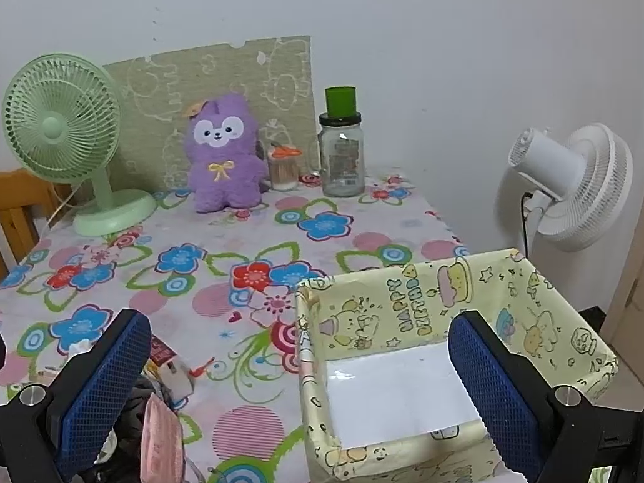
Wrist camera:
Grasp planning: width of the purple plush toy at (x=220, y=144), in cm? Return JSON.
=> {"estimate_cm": 12.2}
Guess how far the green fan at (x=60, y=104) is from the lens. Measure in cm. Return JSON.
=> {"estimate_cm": 48.2}
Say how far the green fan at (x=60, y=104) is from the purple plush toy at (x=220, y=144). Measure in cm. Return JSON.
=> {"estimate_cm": 28.1}
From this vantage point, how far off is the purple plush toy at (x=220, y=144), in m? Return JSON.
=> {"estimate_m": 0.649}
